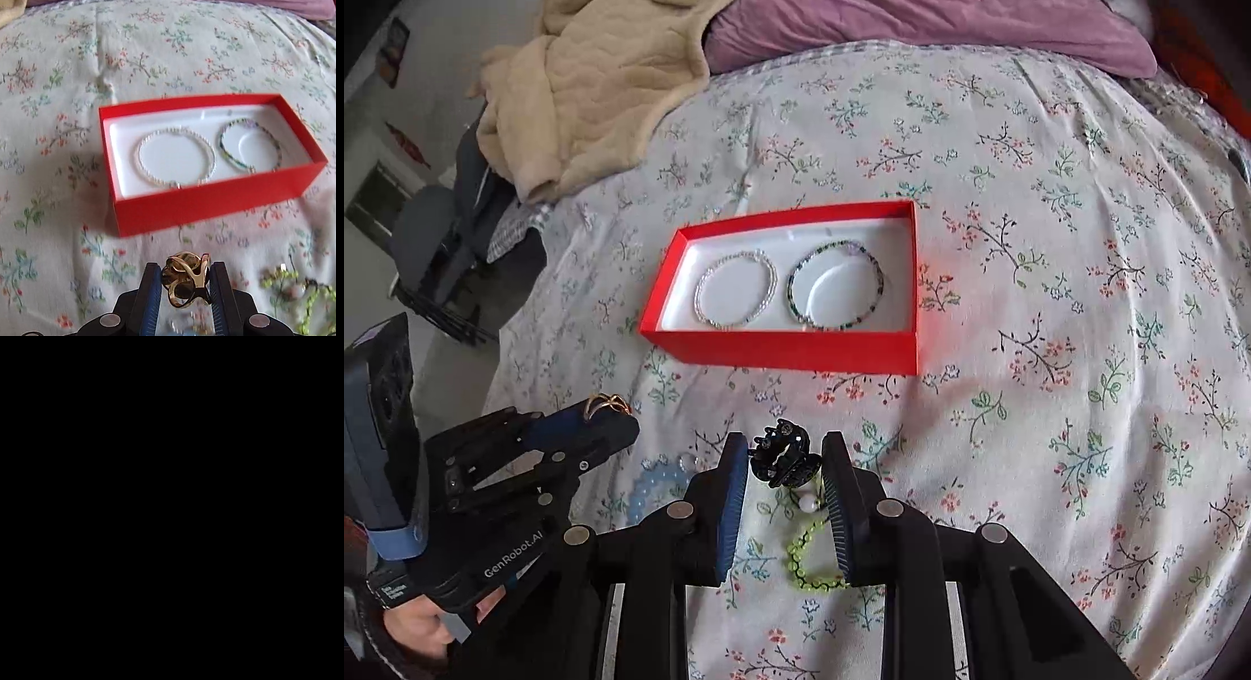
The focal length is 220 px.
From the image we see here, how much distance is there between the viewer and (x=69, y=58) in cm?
32.0

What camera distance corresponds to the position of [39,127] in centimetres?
25.9

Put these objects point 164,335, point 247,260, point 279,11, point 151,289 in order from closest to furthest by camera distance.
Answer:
1. point 151,289
2. point 164,335
3. point 247,260
4. point 279,11

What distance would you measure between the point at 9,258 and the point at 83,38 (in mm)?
301

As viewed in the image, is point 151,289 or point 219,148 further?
point 219,148

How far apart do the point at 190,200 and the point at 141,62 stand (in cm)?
22.4

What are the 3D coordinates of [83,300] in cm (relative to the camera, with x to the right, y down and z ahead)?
(-6.2, 9.2, 16.2)

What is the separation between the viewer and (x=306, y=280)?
7.15 inches

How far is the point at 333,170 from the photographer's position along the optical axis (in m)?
0.259

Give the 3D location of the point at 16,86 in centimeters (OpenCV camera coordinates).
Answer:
(-21.2, -11.9, 30.9)

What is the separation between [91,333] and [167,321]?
4.57 inches

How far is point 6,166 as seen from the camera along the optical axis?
0.230 meters

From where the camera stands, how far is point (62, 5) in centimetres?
41.8

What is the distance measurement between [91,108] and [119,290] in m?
0.195

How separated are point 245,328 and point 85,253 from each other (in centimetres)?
14.3

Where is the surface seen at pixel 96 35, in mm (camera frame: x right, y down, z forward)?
(-105, -193, 334)

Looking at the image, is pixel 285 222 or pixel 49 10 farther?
pixel 49 10

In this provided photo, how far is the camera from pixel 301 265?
190 millimetres

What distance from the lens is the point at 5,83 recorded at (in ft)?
1.003

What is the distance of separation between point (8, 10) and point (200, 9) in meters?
0.384

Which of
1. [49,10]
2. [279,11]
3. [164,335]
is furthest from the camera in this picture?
[279,11]

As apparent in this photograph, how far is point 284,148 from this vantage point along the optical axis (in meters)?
0.233

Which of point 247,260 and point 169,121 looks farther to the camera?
point 169,121
